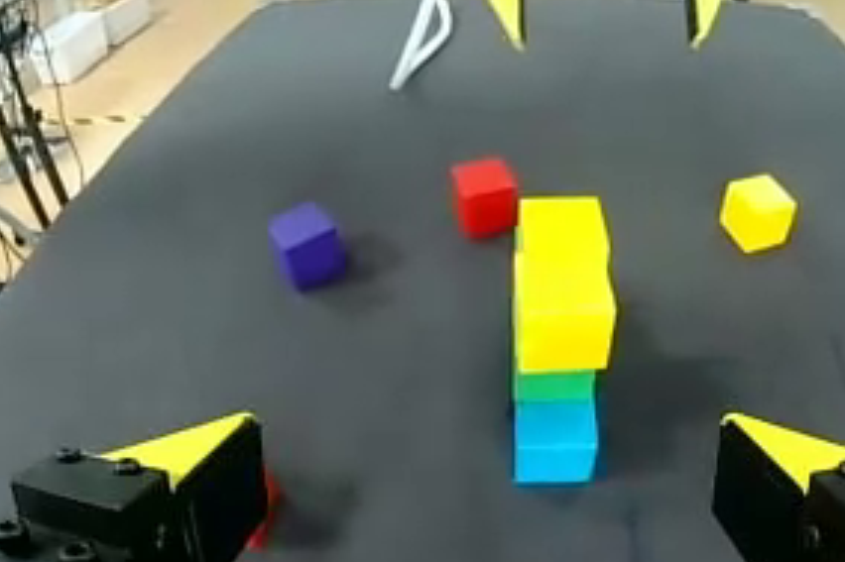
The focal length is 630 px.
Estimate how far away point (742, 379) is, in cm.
27.4
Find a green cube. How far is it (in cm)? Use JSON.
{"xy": [531, 388], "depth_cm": 22.7}
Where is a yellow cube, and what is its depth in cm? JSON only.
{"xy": [754, 212], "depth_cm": 33.4}
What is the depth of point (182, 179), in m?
0.407
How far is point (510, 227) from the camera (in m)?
0.363
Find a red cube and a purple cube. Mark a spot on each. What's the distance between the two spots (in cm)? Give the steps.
Red cube: pixel (483, 182), depth ≈ 35.2 cm
Purple cube: pixel (304, 239), depth ≈ 31.1 cm
Offset in the image plane ≈ 9.5 cm
Depth offset = 35.2 - 31.1 = 4.1 cm
Total distance = √(offset in the image plane² + depth offset²) = √(9.5² + 4.1²) = 10.3 cm
